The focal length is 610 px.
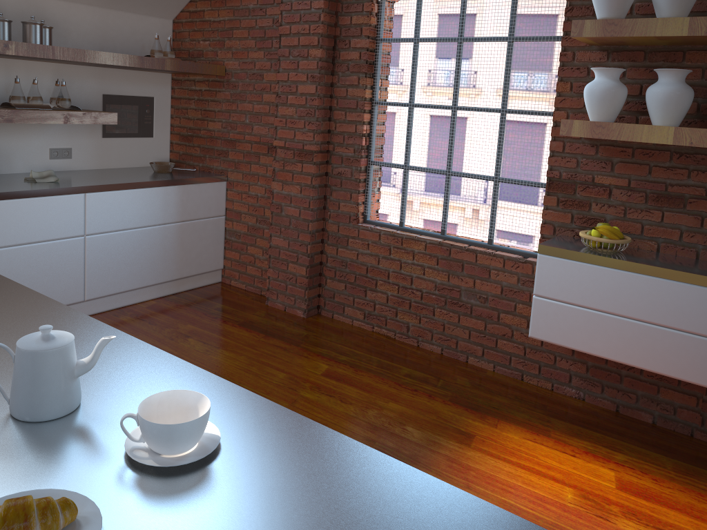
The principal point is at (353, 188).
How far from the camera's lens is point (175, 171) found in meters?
4.80

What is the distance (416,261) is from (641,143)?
1471 millimetres

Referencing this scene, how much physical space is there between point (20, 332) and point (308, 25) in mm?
2958

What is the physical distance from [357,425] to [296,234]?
5.29 feet

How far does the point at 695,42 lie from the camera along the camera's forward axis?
271cm

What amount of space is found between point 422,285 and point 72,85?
288 cm

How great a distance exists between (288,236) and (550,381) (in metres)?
1.92

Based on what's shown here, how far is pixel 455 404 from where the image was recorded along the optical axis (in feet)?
10.2

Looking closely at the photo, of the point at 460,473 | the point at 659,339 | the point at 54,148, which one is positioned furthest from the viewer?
the point at 54,148

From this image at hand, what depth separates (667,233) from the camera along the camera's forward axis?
294 centimetres

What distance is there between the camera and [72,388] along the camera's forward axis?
1.10 m

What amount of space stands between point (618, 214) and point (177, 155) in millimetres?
3498

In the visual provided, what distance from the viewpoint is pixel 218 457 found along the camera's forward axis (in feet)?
3.25

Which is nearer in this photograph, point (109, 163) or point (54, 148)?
point (54, 148)

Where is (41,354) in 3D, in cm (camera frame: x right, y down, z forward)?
(-54, 29, 105)

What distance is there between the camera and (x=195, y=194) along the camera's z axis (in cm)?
453

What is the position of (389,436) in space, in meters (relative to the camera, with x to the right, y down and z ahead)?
(0.16, 1.13, 2.76)

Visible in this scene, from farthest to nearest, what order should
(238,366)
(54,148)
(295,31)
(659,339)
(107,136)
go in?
(107,136) > (54,148) > (295,31) > (238,366) > (659,339)

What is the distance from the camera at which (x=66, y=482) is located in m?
0.91

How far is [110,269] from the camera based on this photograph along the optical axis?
4043 millimetres

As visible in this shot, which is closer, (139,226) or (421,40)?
(421,40)

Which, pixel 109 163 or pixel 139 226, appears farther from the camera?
pixel 109 163

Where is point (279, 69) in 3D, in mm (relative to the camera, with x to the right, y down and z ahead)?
(-511, -821, 4183)
